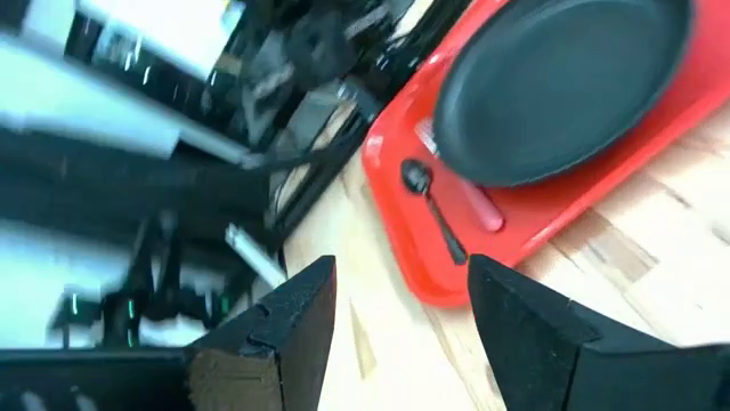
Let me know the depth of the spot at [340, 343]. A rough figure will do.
48 cm
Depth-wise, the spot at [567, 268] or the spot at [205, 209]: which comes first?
the spot at [567, 268]
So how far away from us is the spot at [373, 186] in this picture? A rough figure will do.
53 cm
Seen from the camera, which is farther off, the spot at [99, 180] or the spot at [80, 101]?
the spot at [80, 101]
